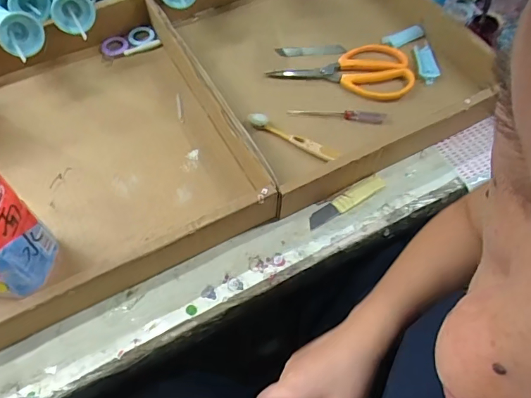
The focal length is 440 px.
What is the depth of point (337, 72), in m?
0.605
